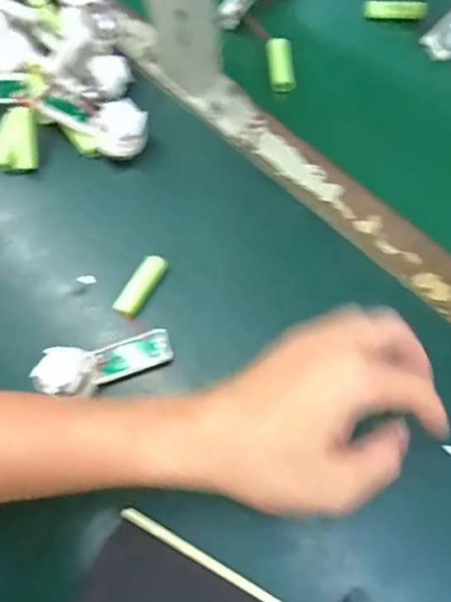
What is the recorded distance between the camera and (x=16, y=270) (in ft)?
1.475

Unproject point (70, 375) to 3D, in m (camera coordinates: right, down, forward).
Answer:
(-0.108, 0.052, 0.389)

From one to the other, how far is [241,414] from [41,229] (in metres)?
0.271

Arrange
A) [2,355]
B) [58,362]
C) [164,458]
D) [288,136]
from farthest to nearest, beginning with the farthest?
[288,136] > [2,355] > [58,362] > [164,458]

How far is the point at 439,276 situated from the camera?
427 millimetres

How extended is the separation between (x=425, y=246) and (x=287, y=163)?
13.1 cm

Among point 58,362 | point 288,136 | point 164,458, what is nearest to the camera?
point 164,458

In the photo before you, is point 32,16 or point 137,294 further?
point 32,16

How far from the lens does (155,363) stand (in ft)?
1.320

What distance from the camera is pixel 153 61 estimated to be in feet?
1.671

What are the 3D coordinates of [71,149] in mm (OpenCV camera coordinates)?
(-132, -129, 477)

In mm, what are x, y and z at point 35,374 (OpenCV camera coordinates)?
(-132, 51, 385)

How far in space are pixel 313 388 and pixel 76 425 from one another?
0.122 m

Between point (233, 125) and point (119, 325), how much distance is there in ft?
0.644

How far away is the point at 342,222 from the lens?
448 millimetres

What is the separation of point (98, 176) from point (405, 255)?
0.852 ft

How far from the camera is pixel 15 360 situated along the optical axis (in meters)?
0.433

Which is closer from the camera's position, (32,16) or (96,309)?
(96,309)

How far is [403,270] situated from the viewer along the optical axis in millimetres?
432

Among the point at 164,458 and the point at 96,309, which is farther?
the point at 96,309

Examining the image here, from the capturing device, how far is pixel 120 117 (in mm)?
451

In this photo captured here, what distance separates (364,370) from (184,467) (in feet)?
0.326

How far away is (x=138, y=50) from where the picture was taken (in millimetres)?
500
